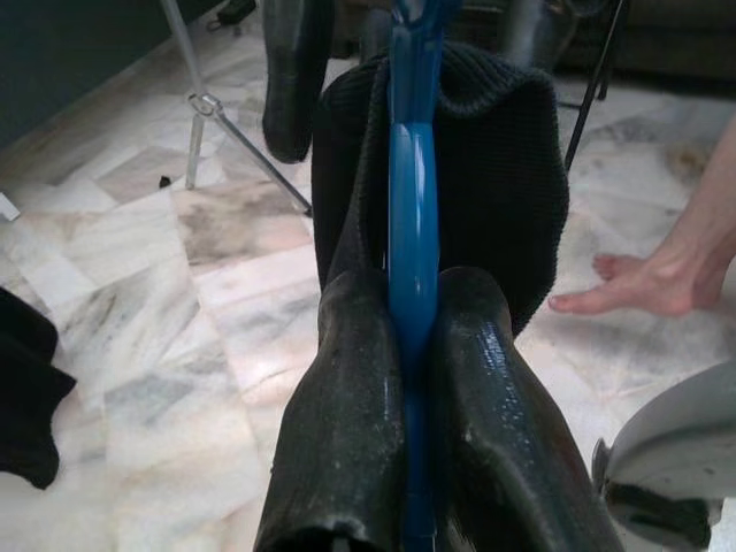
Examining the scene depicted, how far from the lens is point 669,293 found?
2.438 feet

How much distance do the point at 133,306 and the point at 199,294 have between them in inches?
6.18

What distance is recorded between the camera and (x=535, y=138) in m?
0.101

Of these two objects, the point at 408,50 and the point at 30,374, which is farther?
the point at 30,374

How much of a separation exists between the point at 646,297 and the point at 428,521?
0.818 m

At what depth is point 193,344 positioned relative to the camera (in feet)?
3.209

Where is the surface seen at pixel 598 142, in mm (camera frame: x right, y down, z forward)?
(610, -366, 1218)

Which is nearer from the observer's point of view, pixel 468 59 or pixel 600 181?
pixel 468 59

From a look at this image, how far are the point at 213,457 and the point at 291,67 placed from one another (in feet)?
2.727

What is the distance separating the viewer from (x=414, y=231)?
0.079m

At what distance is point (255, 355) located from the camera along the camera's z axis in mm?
946

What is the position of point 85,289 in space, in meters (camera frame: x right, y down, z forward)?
(-0.696, 0.024, 1.123)

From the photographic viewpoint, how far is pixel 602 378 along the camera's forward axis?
831 millimetres

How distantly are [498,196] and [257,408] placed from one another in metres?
0.847

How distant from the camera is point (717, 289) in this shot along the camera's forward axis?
0.758 metres

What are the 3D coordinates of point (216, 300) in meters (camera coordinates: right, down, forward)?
(-0.346, 0.049, 1.045)

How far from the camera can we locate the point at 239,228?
1189 millimetres

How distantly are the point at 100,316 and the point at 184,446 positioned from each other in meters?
0.422

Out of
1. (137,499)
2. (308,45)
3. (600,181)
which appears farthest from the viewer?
(600,181)

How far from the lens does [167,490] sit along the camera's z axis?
79.3 centimetres

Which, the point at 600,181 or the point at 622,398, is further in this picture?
the point at 600,181

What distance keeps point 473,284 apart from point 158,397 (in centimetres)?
95.8

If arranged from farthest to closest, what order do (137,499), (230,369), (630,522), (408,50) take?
(230,369), (137,499), (630,522), (408,50)
